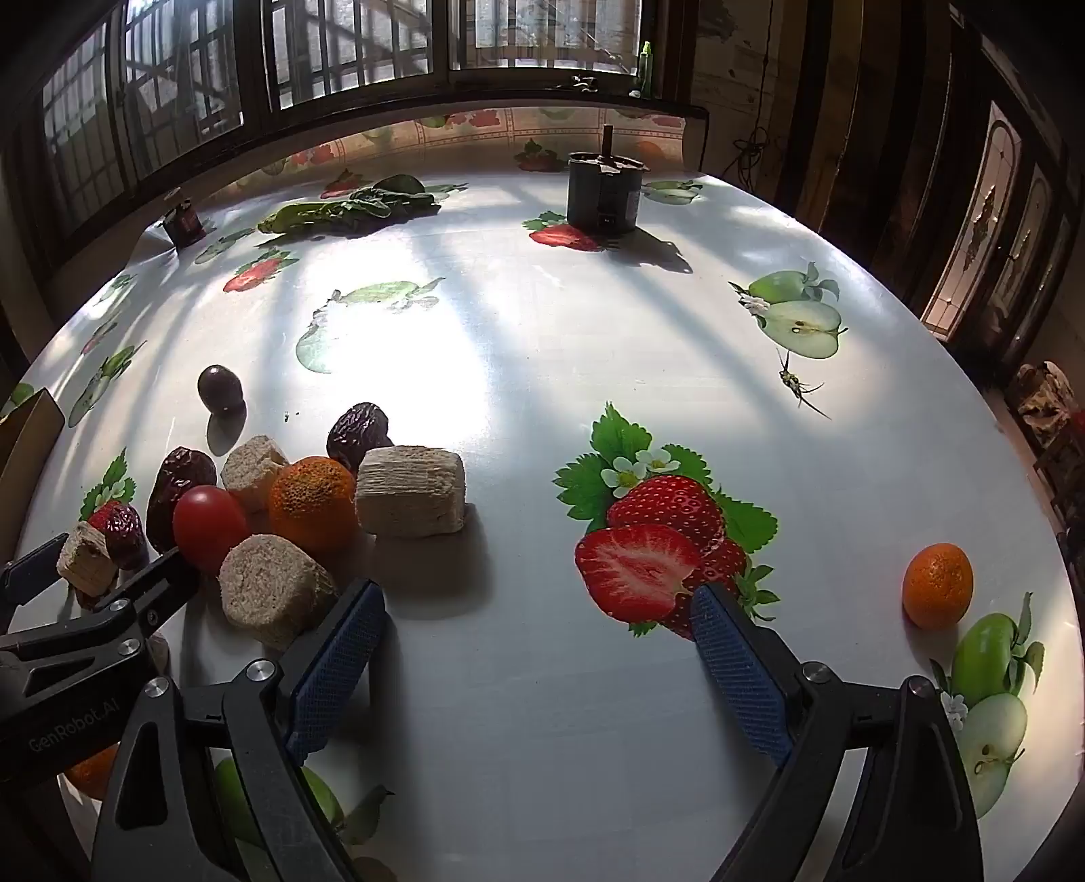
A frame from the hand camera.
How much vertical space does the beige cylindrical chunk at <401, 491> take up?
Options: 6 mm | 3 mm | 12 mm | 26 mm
26 mm
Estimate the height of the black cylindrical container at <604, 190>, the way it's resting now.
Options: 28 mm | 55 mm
55 mm
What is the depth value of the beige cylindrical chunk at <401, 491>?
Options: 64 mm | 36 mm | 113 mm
113 mm
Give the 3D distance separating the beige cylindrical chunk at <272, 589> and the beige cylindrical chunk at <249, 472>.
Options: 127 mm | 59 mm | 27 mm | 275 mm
59 mm
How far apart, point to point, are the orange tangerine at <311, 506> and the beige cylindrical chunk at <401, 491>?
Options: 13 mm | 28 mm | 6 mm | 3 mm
28 mm
